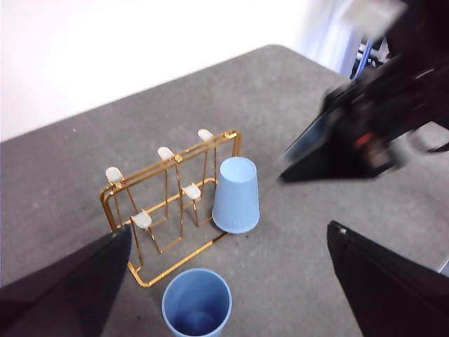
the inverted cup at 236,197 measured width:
7.1 cm
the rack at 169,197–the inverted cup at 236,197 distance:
19.4 cm
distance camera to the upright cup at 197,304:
46.2 cm
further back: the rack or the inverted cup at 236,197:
the rack
